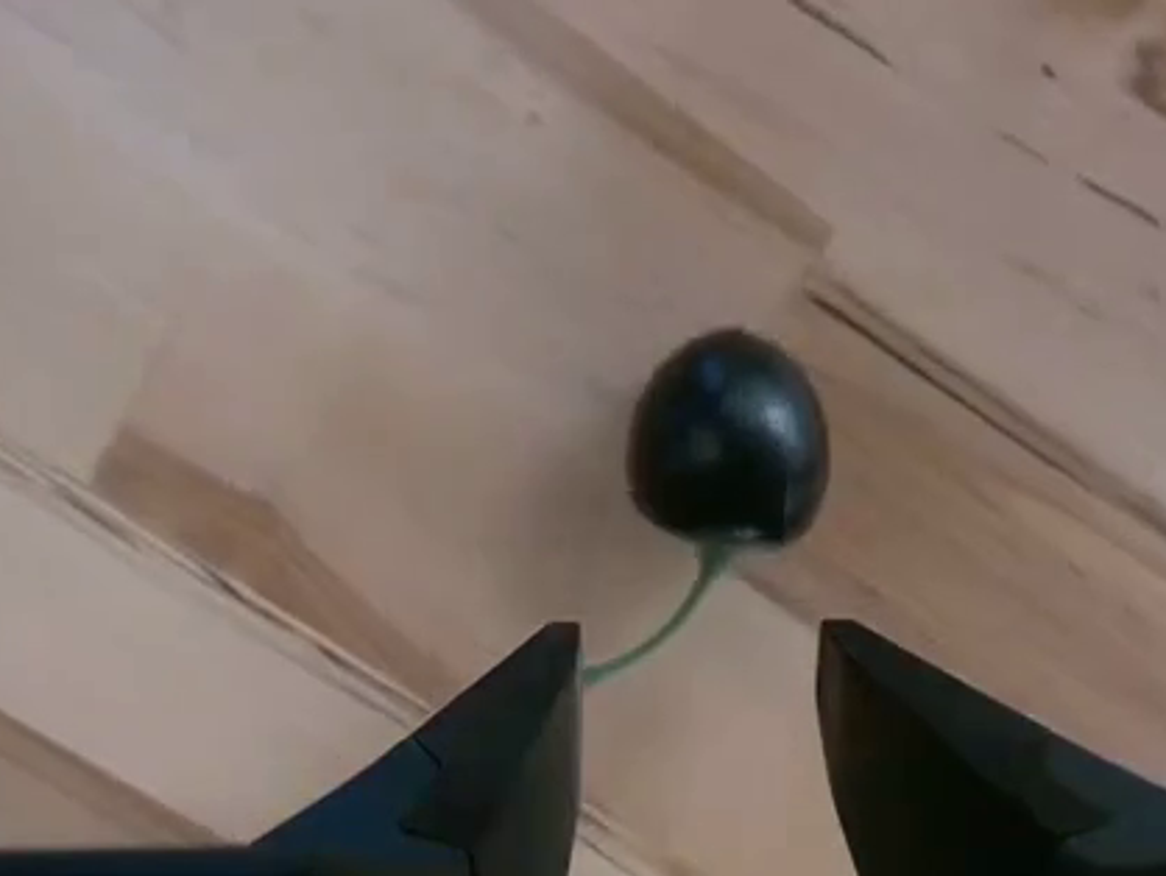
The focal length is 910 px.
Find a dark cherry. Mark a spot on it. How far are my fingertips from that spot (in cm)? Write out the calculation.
Where the fingertips would meet: at (711, 660), depth ≈ 10.9 cm
Dark cherry: at (732, 436), depth ≈ 10.6 cm
Forward = object depth - fingertip depth = 10.6 - 10.9 = -0.3 cm
Right of the fingertips ≈ 0.2 cm
Down from the fingertips ≈ -2.7 cm
Total distance = sqrt(forward^2 + right^2 + down^2) = sqrt((-0.3)^2 + 0.2^2 + (-2.7)^2) = 2.7 cm
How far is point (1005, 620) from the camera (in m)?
0.127
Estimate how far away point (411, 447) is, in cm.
12.3
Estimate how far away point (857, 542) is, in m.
0.125
